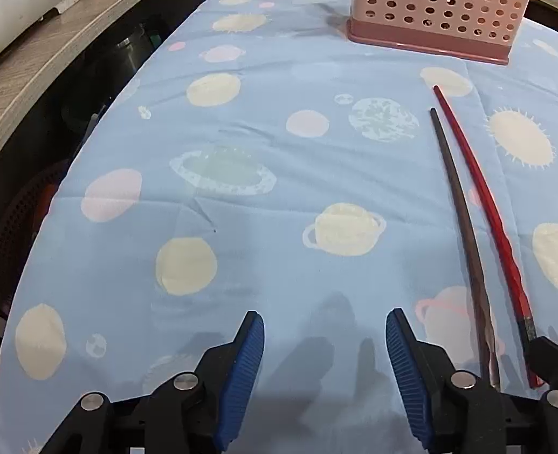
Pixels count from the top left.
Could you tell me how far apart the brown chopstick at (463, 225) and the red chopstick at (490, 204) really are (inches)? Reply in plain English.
The segment joining the brown chopstick at (463, 225) and the red chopstick at (490, 204) has a length of 1.1 in.
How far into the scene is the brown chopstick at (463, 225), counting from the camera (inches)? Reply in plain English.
The distance between the lens and the brown chopstick at (463, 225) is 6.7 in.
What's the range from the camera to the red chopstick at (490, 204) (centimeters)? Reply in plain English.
Along the camera's viewing axis, the red chopstick at (490, 204) is 17.6 cm out.
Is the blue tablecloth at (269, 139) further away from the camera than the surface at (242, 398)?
yes
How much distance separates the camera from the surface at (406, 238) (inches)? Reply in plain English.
Looking through the camera, the surface at (406, 238) is about 6.8 in away.
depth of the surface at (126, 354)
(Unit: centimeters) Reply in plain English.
From where the picture was taken, the surface at (126, 354) is about 15.0 cm away.
